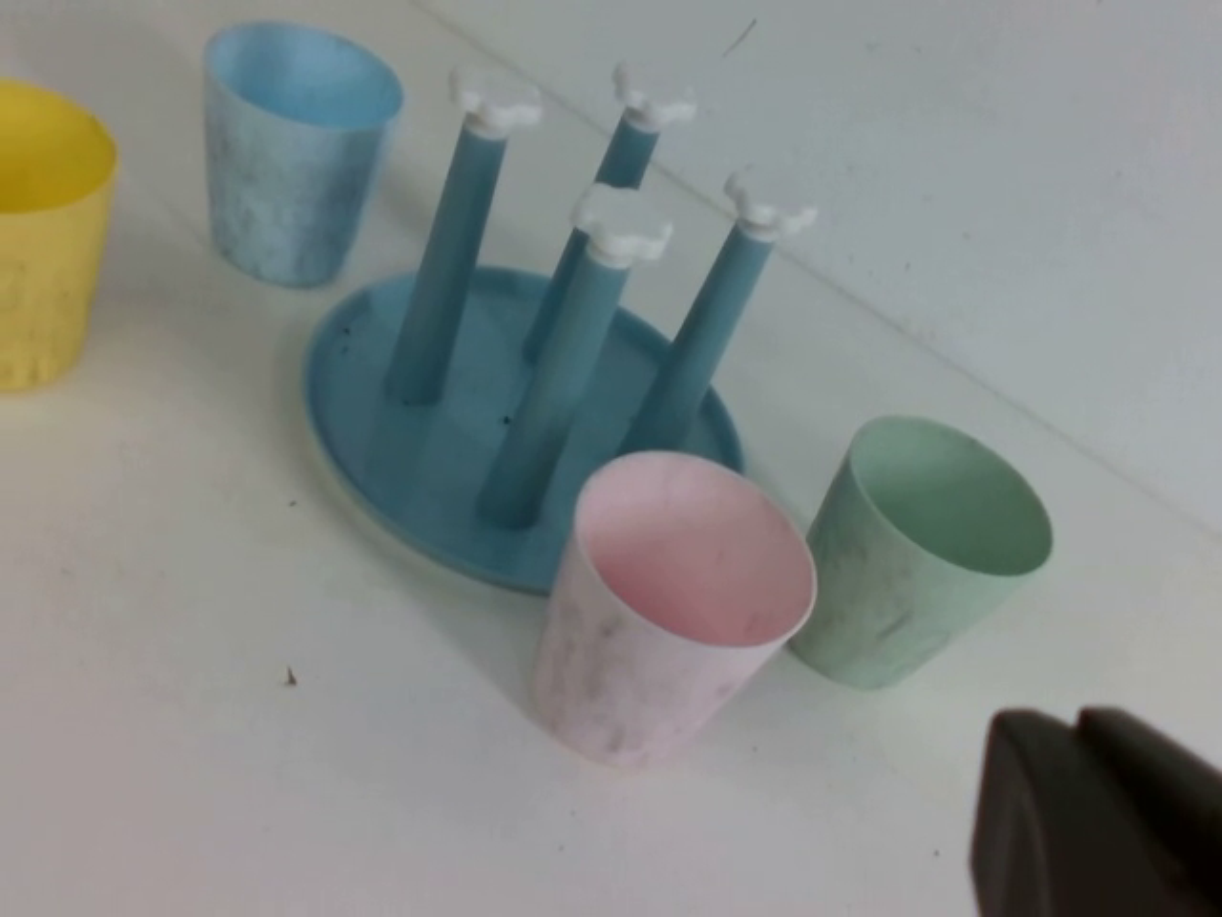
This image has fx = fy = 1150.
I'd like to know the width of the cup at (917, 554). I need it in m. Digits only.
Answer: 0.069
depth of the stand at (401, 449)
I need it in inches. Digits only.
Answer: 17.8
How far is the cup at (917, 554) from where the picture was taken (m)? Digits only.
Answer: 0.382
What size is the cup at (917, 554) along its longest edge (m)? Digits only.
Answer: 0.104
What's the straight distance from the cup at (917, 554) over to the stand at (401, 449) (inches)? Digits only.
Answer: 7.8
